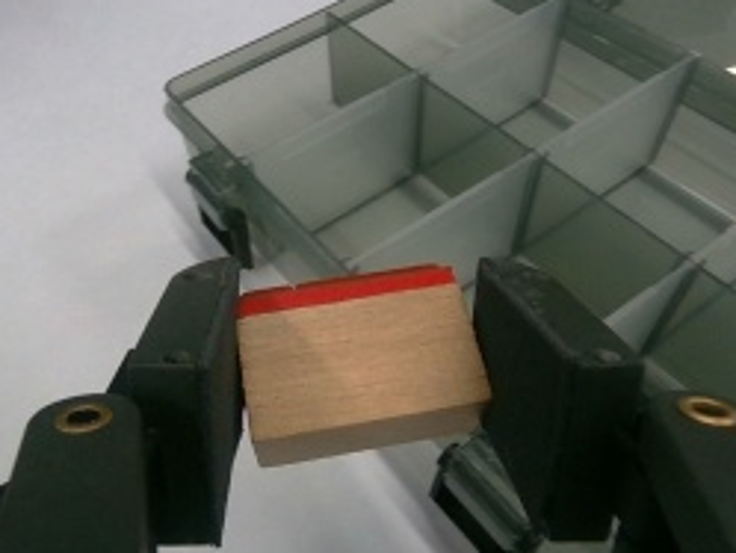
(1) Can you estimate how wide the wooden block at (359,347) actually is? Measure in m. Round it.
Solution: 0.03 metres
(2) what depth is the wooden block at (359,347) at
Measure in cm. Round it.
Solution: 10 centimetres
